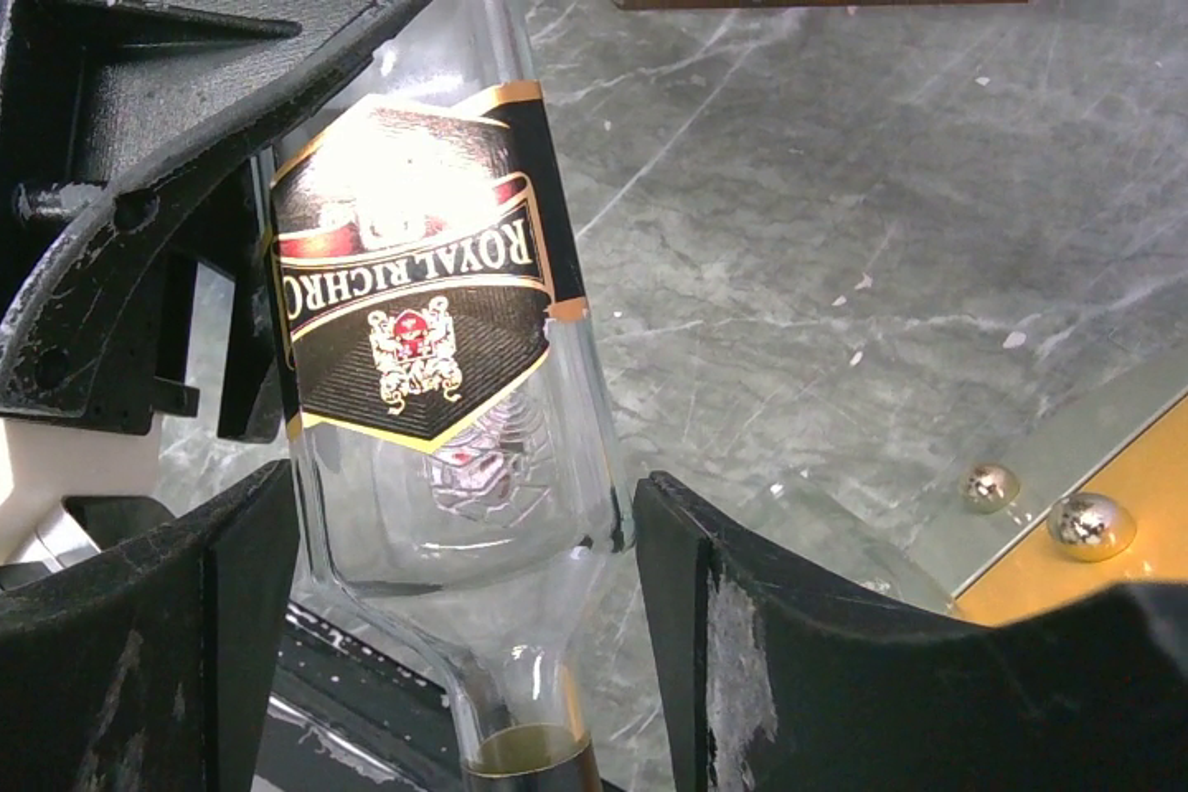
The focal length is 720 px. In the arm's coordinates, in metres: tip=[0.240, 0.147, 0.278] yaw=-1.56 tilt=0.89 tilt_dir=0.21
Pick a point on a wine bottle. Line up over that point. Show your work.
Wine bottle: pixel (466, 518)
Where the gripper would land: (473, 482)
Error right in the picture ≈ 0.002 m
Error up in the picture ≈ -0.005 m
Picture right, in the arm's axes = (cos(yaw), sin(yaw)) = (cos(-1.56), sin(-1.56)) = (0.011, -1.000)
Picture up, in the arm's axes = (-sin(yaw), cos(yaw)) = (1.000, 0.011)
Move = error right × picture right + error up × picture up = 0.002 × (0.011, -1.000) + (-0.005) × (1.000, 0.011) = (-0.005, -0.002) m
Goal = tip + move = (0.240, 0.147) + (-0.005, -0.002) = (0.235, 0.145) m
Length of the move = √((-0.005)² + (-0.002)²) = 0.005 m
Lined up before the move (within 0.02 m)? 0.005 < 0.02, so yes
